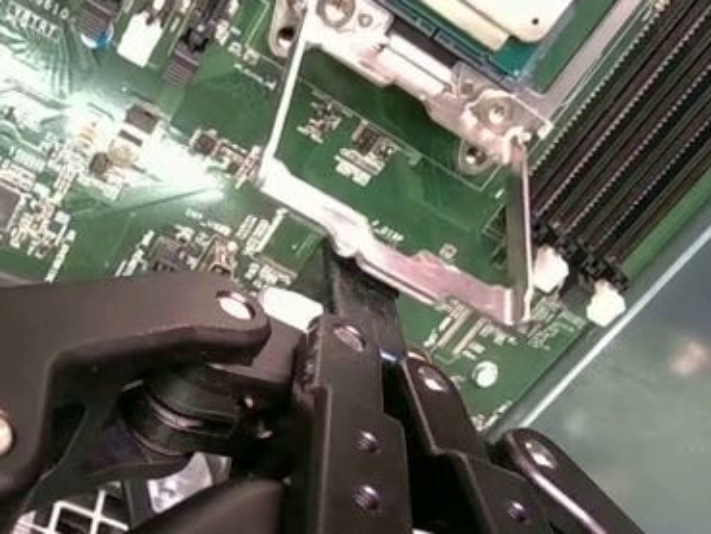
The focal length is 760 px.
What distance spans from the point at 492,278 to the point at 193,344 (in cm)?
13.2

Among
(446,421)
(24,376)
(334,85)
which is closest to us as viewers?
(24,376)

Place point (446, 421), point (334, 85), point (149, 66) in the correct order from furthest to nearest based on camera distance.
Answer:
point (334, 85)
point (149, 66)
point (446, 421)

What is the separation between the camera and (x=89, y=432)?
0.10 meters

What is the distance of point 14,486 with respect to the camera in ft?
0.21

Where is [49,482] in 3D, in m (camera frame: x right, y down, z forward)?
(-0.038, 0.027, 0.091)

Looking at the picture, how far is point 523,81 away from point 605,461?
100 mm

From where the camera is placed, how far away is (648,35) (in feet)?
0.63

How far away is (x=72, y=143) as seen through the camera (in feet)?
0.62

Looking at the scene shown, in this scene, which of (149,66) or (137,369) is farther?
(149,66)

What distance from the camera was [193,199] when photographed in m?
0.20

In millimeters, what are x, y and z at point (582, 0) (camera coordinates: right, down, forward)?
(52, -61, 186)

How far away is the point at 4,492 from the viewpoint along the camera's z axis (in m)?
0.06

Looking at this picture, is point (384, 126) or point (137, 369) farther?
point (384, 126)

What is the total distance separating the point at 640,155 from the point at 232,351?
0.14m

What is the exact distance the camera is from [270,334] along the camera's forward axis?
0.12 meters

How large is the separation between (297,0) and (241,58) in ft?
0.06

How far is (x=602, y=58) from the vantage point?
193mm

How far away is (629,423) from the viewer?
0.20m

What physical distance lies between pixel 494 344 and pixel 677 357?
51 mm

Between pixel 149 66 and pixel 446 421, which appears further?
pixel 149 66

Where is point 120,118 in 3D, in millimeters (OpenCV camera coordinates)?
(-58, -36, 186)
